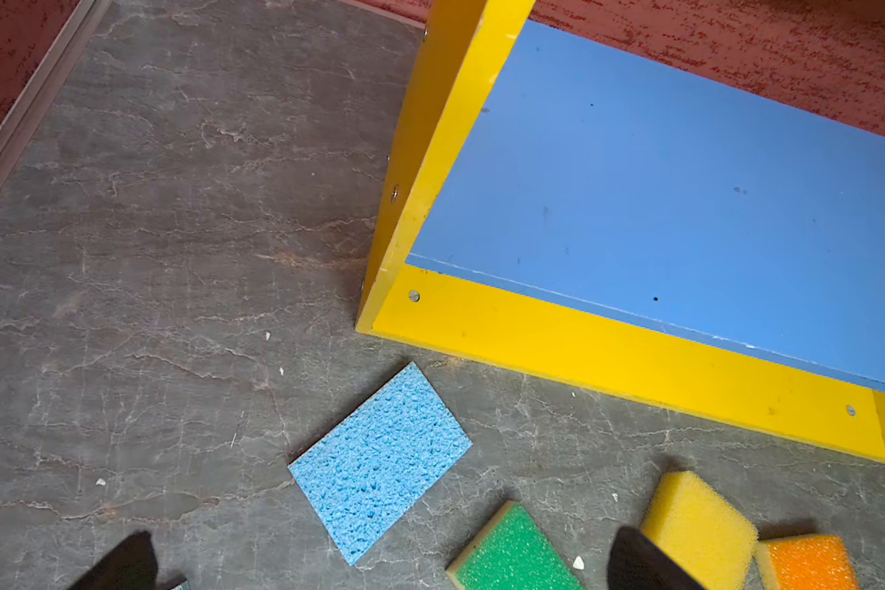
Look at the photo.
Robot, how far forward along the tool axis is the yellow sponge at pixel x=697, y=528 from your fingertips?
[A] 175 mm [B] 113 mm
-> A
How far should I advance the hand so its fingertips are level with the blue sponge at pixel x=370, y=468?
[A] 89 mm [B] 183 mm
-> B
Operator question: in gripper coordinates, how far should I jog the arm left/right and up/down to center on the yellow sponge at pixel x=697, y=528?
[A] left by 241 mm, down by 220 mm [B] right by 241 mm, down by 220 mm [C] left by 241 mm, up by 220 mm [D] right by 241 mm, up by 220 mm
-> B
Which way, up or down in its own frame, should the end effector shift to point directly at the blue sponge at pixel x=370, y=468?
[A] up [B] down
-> B
